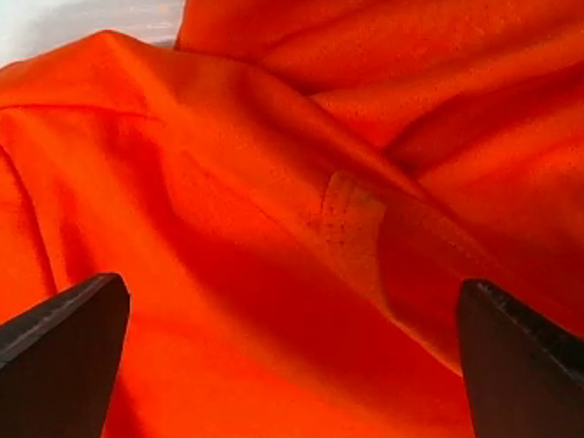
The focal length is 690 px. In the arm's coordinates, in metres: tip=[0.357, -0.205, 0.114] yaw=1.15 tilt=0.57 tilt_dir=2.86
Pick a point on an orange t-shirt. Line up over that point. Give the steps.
Orange t-shirt: pixel (495, 130)
Spot straight below the gripper: (307, 218)
Error right in the picture: about 0.052 m
Error up in the picture: about 0.024 m
Picture right, in the arm's axes = (cos(yaw), sin(yaw)) = (cos(1.15), sin(1.15)) = (0.408, 0.913)
Picture up, in the arm's axes = (-sin(yaw), cos(yaw)) = (-0.913, 0.408)
Move = error right * picture right + error up * picture up = 0.052 * (0.408, 0.913) + 0.024 * (-0.913, 0.408) = (-0.001, 0.057) m
Target = tip + move = (0.357, -0.205) + (-0.001, 0.057) = (0.356, -0.148) m
Length of the move = sqrt((-0.001)^2 + 0.057^2) = 0.057 m
Lined up before moving (within 0.02 m)? 0.057 >= 0.02, so no
